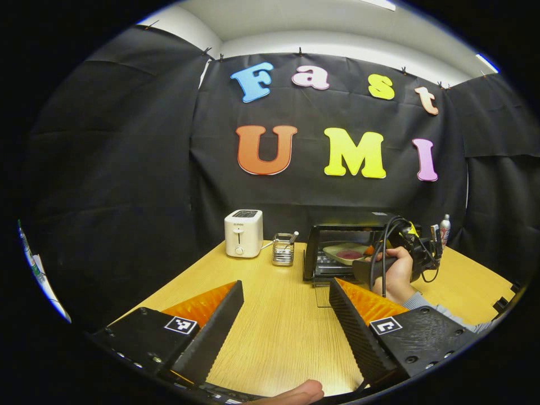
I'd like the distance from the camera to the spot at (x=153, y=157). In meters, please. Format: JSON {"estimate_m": 0.657}
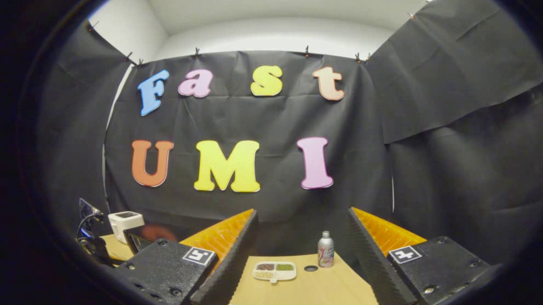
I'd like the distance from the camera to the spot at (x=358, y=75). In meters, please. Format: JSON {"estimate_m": 1.050}
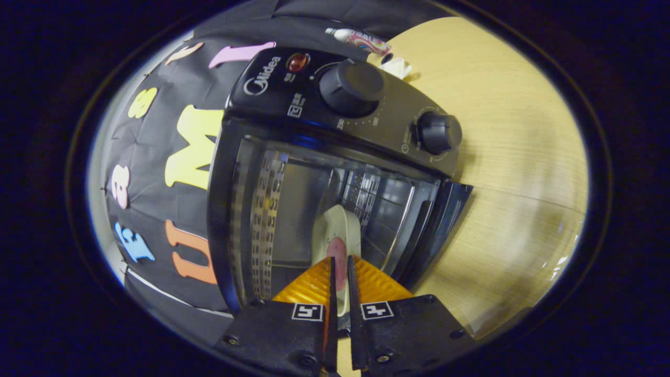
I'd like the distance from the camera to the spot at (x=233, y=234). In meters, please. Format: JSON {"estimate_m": 0.087}
